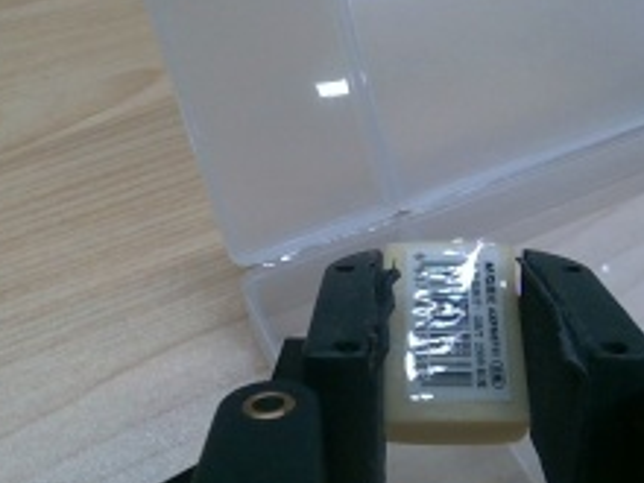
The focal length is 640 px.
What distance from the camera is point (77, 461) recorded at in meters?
0.14

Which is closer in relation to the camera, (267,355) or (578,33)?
(267,355)

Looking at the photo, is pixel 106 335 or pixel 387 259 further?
pixel 106 335

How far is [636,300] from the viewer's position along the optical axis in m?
0.17

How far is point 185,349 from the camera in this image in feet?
0.51

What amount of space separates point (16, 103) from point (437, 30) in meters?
0.13

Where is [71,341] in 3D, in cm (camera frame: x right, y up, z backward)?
(-5.9, -2.4, -15.6)

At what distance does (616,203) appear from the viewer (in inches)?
7.28

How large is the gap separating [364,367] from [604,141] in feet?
0.44

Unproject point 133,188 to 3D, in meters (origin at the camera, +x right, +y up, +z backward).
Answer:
(-0.052, 0.014, -0.185)

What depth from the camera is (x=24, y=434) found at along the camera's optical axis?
14.3 centimetres

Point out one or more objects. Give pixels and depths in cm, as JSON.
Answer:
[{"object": "eraser", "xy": [458, 343], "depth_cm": 9.4}]

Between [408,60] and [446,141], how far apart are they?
22 mm

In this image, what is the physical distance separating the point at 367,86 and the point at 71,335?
92mm

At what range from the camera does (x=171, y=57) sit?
13.5cm

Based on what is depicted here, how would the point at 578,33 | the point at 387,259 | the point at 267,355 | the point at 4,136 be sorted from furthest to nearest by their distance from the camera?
the point at 4,136, the point at 578,33, the point at 267,355, the point at 387,259

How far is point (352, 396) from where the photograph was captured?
77mm

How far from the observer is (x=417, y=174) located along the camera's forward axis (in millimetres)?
158
